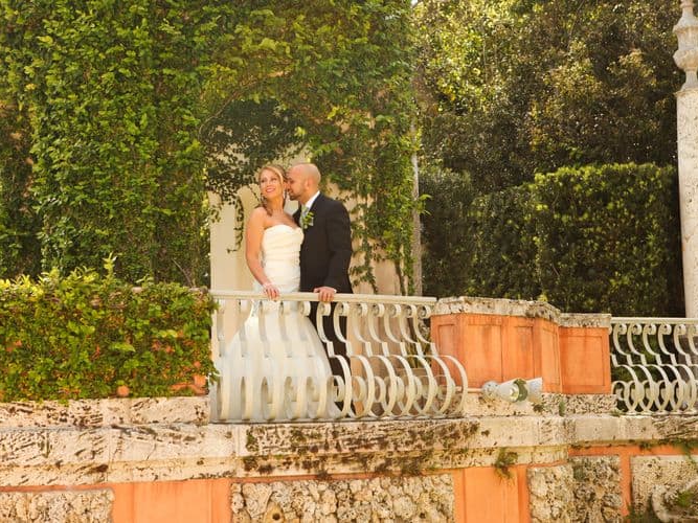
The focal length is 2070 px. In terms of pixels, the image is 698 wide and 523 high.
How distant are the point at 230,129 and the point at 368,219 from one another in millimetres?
4008

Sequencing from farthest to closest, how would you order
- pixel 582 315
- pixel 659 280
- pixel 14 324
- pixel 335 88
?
pixel 659 280
pixel 335 88
pixel 582 315
pixel 14 324

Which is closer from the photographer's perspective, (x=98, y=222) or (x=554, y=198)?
(x=98, y=222)

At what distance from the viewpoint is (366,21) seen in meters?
18.8

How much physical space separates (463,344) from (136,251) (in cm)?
483

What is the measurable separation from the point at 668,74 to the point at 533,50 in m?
3.92

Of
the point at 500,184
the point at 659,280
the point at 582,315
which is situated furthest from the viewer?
the point at 500,184

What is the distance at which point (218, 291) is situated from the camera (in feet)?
38.2

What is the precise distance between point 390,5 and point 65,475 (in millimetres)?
9661

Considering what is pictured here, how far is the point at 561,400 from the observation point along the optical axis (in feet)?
46.9

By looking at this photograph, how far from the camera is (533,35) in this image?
3552cm

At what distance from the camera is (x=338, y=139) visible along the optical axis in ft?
62.9

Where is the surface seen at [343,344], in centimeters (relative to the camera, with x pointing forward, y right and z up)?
(1388, -4, -56)

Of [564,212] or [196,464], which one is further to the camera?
[564,212]

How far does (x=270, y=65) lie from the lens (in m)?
18.5

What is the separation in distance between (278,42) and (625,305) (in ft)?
29.0

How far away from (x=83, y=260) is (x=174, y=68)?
1.85m

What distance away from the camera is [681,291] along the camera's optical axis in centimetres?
2658

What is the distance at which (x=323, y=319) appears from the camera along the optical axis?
526 inches

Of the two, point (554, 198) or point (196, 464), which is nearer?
point (196, 464)

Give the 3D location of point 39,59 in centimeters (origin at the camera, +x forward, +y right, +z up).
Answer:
(1690, -253, 165)

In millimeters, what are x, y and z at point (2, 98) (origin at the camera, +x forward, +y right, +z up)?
(17341, -2900, 1362)

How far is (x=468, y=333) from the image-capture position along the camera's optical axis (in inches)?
504
